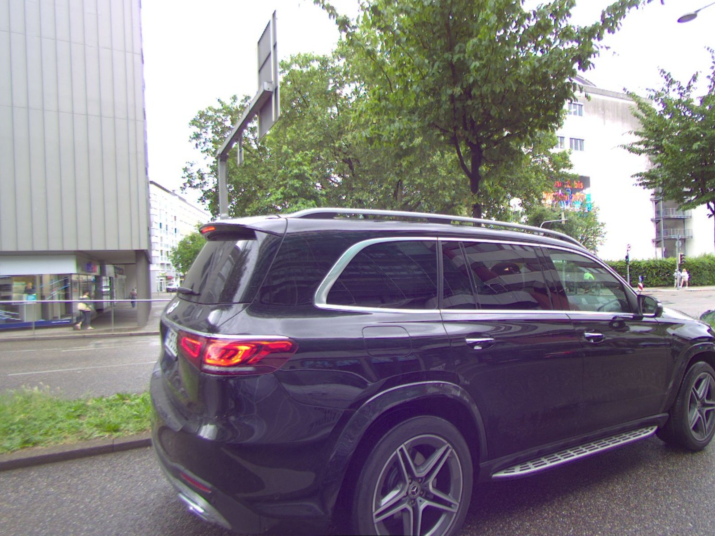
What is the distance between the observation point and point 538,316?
2.72 m

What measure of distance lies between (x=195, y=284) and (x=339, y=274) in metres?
0.75

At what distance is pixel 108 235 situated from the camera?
2082 centimetres

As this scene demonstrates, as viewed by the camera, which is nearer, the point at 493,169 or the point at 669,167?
the point at 493,169

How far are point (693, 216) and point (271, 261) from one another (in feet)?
263

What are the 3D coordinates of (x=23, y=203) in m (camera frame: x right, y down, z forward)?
(-14.34, -2.66, 19.45)

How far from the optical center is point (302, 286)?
2104mm

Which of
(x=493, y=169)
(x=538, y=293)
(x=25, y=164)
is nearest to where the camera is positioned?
(x=538, y=293)

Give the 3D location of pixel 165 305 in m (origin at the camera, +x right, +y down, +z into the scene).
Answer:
(-1.09, 0.21, 2.52)

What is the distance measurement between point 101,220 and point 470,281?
2209cm

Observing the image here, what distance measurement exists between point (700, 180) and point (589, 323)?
461 inches

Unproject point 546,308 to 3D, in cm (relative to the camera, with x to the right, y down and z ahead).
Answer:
(128, 27, 295)

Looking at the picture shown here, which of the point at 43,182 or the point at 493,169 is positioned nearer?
the point at 493,169

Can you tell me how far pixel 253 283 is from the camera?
2.10 meters

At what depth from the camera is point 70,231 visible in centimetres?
2015

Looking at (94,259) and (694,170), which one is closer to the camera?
(694,170)

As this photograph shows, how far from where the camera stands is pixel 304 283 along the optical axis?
2126mm

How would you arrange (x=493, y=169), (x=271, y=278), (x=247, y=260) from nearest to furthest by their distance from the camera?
1. (x=271, y=278)
2. (x=247, y=260)
3. (x=493, y=169)

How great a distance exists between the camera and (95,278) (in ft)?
121

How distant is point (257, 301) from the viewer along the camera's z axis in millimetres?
2050

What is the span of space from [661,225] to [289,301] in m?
82.4

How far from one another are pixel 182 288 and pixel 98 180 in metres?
21.6

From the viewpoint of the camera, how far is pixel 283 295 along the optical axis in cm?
212
